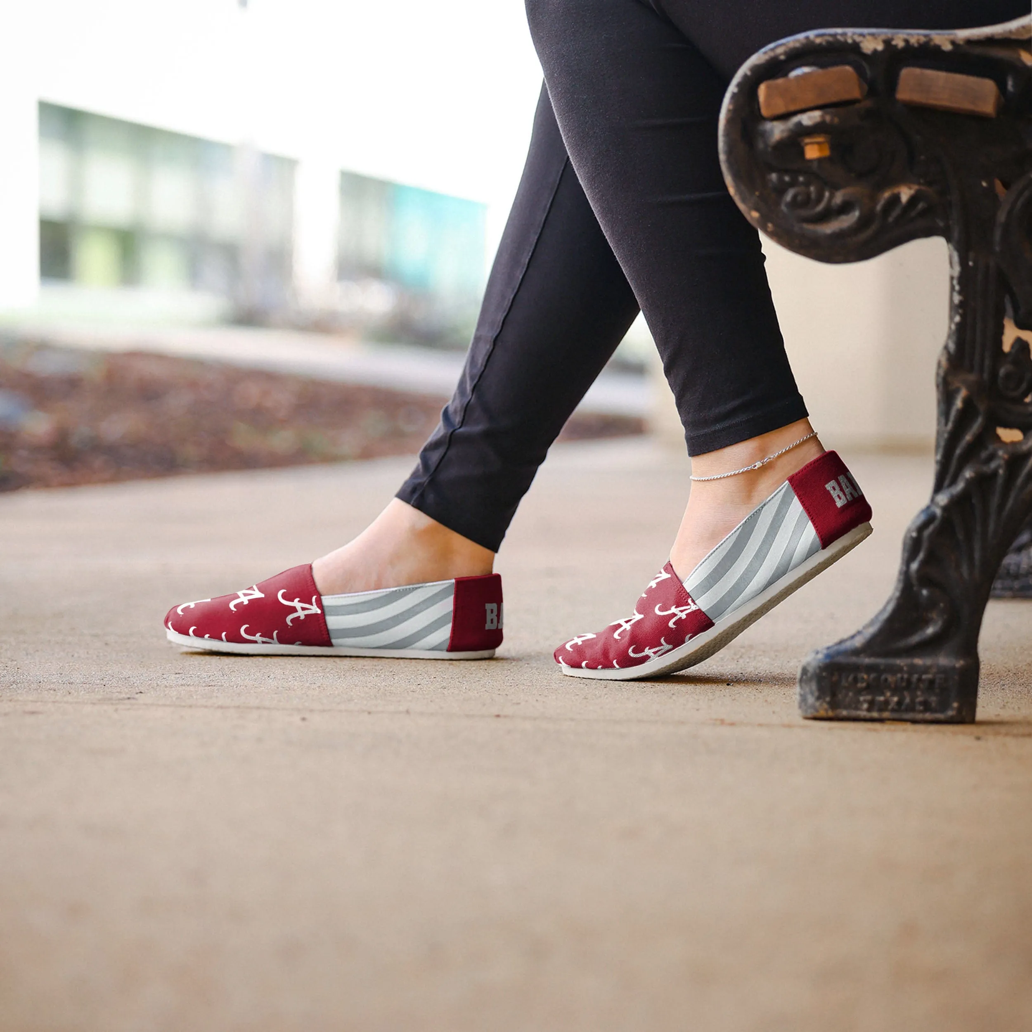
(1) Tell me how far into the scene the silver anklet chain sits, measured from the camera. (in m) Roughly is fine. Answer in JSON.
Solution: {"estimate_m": 1.3}
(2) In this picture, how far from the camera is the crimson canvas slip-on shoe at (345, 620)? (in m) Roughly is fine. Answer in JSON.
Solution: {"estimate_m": 1.4}
